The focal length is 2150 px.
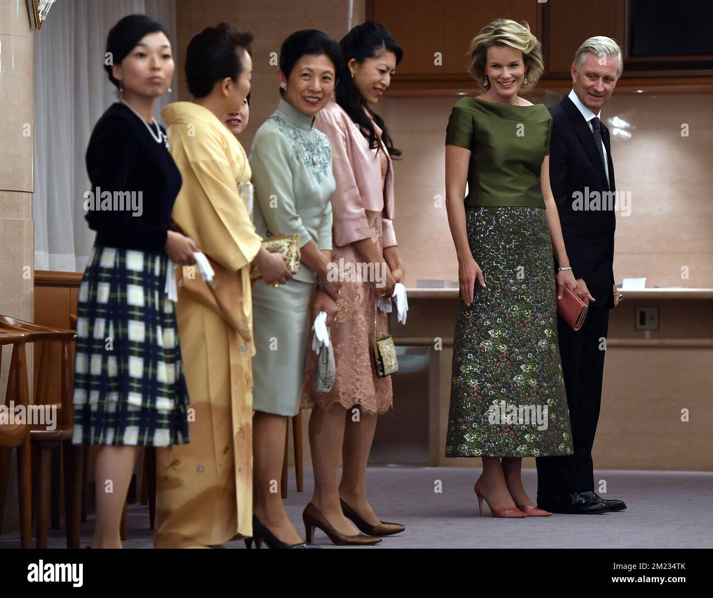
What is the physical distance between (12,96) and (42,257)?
7.20 feet

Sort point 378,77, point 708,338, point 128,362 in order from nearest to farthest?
point 128,362, point 378,77, point 708,338

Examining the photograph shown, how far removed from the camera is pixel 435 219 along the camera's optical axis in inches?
463

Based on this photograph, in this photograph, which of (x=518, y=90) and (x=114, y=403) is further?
(x=518, y=90)

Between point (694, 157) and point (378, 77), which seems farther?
point (694, 157)

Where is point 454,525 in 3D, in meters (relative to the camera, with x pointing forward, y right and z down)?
(6.91, 0.32, 0.73)

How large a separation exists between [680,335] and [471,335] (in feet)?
12.5

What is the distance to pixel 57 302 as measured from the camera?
25.9 feet

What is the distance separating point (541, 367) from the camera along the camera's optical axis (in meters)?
7.16

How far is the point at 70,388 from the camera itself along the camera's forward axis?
6.54 meters

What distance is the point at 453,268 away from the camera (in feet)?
38.6

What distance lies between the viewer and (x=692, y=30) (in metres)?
10.9

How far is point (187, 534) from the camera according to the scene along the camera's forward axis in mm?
4914

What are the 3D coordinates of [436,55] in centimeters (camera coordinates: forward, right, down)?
(1127, 42, -128)

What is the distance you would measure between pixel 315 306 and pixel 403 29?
225 inches

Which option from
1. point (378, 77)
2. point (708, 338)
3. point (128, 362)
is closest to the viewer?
point (128, 362)

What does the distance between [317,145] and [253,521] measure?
1.03 m

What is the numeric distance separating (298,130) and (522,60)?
1.67 m

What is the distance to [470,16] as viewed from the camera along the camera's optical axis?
11.3 metres

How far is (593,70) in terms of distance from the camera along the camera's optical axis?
757cm

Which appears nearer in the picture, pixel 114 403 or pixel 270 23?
pixel 114 403

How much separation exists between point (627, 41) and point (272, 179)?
5810 millimetres

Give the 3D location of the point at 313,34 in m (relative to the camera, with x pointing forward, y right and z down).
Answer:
(5.73, -0.11, -0.71)
